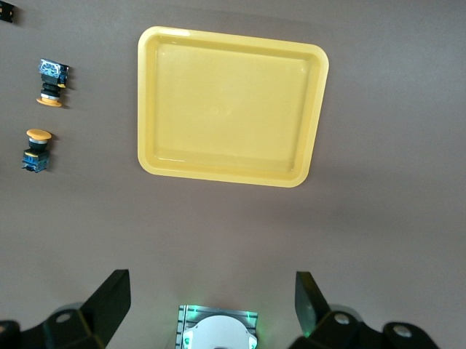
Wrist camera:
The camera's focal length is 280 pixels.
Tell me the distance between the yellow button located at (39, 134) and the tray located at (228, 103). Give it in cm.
approximately 36.3 cm
